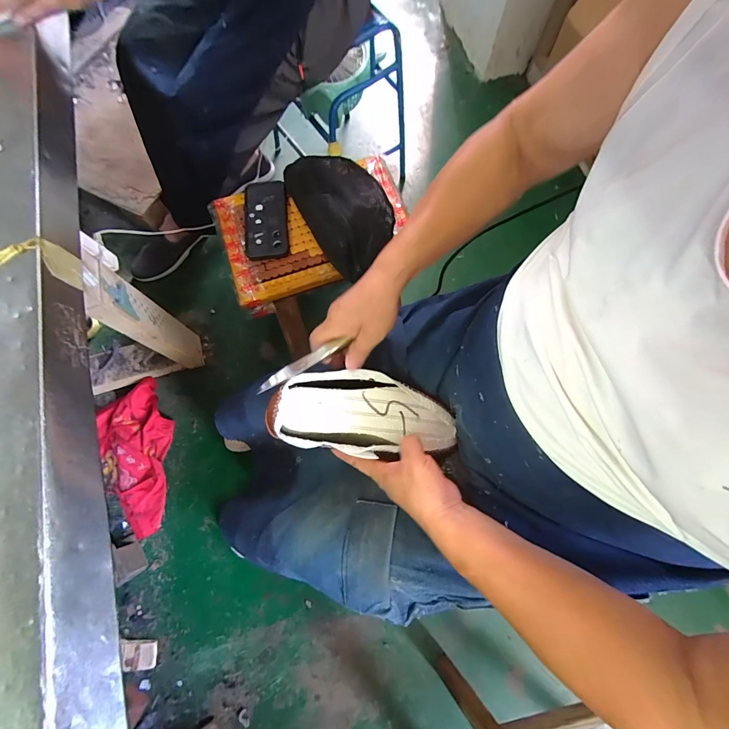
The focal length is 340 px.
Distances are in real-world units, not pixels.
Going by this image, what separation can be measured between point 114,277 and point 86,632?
63.0 centimetres

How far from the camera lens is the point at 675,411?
19.7 cm

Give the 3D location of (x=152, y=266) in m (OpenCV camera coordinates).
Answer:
(-0.717, -0.330, 1.149)

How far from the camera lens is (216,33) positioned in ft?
2.224

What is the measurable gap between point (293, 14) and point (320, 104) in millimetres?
297

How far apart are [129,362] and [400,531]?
921mm

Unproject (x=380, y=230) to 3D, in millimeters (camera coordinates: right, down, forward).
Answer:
(27, -234, 596)

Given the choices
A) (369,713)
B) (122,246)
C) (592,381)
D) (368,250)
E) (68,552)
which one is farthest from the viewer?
(122,246)

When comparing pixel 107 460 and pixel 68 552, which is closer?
pixel 68 552

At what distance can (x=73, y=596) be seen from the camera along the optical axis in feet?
0.923

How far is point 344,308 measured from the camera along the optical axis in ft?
1.288

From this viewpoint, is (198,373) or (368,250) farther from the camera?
(198,373)

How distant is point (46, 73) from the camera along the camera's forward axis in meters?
0.444

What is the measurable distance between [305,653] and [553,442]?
92.2 cm

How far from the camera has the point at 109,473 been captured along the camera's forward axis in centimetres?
95.5

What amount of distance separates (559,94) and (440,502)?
1.243 feet

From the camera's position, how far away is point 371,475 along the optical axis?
0.405m

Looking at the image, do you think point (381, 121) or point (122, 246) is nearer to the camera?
point (122, 246)

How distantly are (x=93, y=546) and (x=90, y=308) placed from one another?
50.1 centimetres

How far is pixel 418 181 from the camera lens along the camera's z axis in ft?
4.203

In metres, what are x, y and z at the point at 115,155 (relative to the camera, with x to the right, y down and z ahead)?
(-0.892, -0.748, 1.216)

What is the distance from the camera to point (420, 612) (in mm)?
443

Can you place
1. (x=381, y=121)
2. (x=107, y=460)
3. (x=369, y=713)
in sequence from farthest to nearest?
(x=381, y=121)
(x=107, y=460)
(x=369, y=713)
